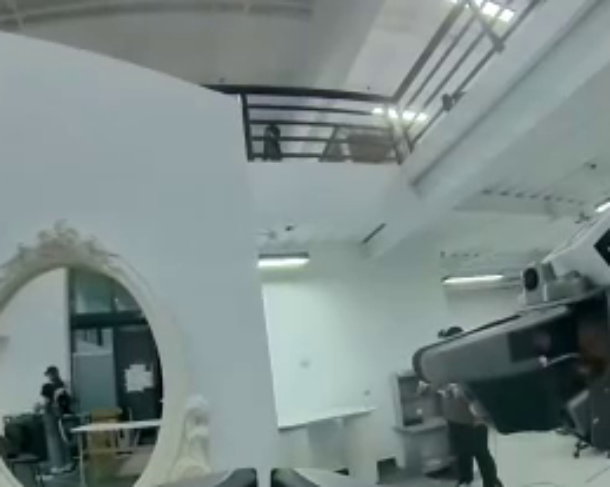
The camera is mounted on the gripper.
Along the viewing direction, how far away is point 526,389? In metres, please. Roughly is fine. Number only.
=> 0.22
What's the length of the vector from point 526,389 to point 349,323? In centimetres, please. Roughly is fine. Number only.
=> 357
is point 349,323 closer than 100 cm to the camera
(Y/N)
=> N
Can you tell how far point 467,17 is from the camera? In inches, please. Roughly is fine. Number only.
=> 104
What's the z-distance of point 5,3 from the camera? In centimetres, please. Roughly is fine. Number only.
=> 319
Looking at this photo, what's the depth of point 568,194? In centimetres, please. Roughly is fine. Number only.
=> 343
